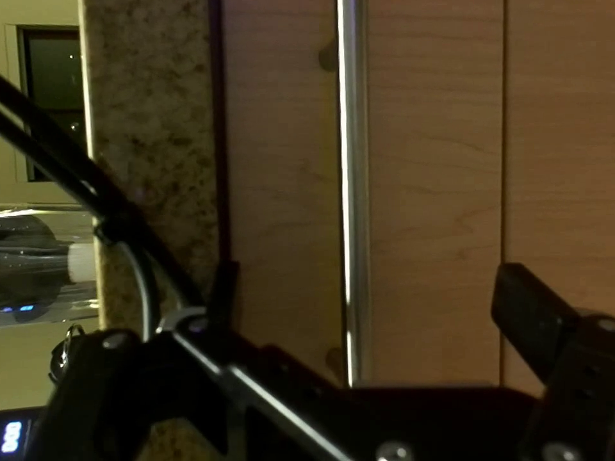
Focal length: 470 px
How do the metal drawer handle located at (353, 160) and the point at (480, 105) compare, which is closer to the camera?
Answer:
The metal drawer handle located at (353, 160).
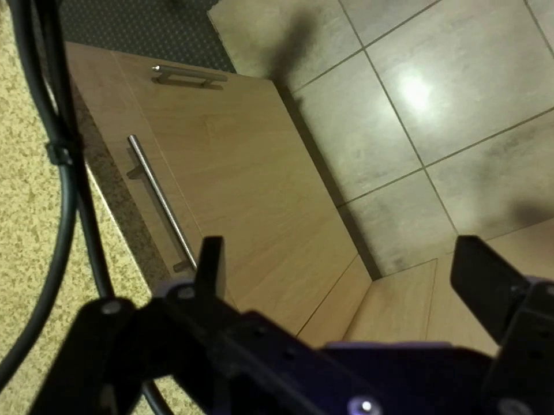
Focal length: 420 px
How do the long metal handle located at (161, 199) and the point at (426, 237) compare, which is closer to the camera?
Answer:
The long metal handle located at (161, 199).
